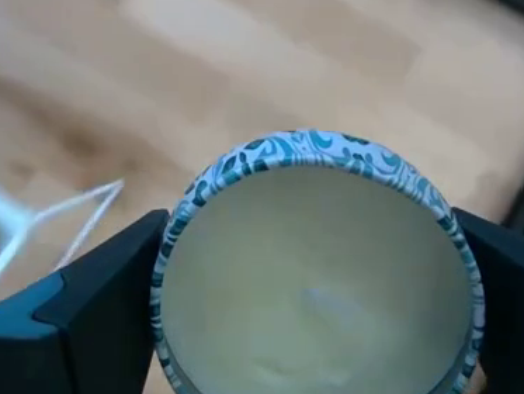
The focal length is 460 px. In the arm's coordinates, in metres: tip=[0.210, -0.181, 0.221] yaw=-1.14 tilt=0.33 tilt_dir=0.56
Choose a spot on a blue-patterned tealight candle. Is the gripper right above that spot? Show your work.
Blue-patterned tealight candle: pixel (318, 279)
Going straight down, the gripper lands at: (314, 236)
Error right in the picture ≈ -0.001 m
Error up in the picture ≈ -0.003 m
Picture right, in the arm's axes = (cos(yaw), sin(yaw)) = (cos(-1.14), sin(-1.14)) = (0.418, -0.909)
Picture up, in the arm's axes = (-sin(yaw), cos(yaw)) = (0.909, 0.418)
Move = error right * picture right + error up * picture up = -0.001 * (0.418, -0.909) + (-0.003) * (0.909, 0.418) = (-0.003, 0.000) m
Target = tip + move = (0.210, -0.181) + (-0.003, 0.000) = (0.207, -0.181) m
Length of the move = sqrt((-0.003)^2 + 0.000^2) = 0.003 m
Lined up (within 0.02 m)? 0.003 < 0.02, so yes
